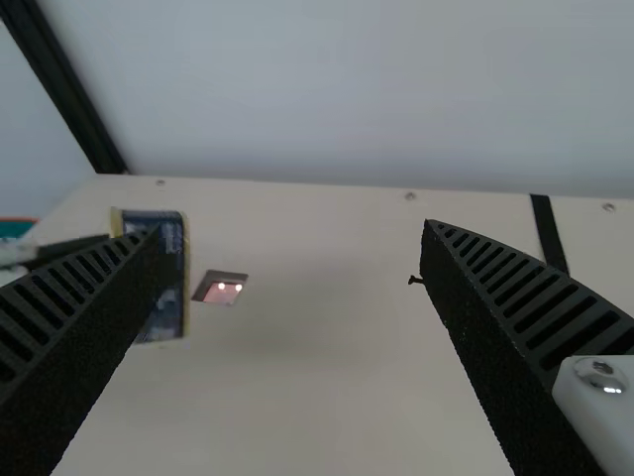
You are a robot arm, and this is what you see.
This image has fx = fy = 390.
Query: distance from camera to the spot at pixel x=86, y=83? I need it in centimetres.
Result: Roughly 68.1 centimetres
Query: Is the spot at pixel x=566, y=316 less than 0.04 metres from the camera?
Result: No
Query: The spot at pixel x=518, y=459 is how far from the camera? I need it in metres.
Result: Roughly 0.072 metres
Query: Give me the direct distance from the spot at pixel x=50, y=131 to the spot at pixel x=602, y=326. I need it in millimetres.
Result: Roughly 934 millimetres
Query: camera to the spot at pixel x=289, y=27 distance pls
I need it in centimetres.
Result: Roughly 52.9 centimetres
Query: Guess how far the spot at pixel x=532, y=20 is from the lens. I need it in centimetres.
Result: Roughly 45.4 centimetres
